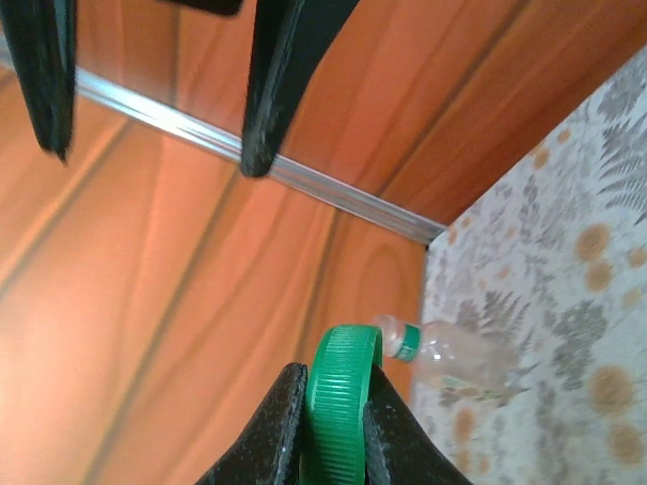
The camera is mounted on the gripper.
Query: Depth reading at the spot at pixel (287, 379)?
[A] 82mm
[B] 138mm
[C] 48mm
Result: A
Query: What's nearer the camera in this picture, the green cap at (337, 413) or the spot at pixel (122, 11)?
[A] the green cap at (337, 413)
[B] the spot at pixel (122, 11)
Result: A
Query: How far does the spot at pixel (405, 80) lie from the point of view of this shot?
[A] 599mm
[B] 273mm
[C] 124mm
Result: A
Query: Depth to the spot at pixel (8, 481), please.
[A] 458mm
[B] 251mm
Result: A
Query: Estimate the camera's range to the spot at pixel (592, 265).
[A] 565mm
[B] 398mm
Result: B
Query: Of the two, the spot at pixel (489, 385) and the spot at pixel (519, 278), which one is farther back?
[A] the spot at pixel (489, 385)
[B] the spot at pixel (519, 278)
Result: B
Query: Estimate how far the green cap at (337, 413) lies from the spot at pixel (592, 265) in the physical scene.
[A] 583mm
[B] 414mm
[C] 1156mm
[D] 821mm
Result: B
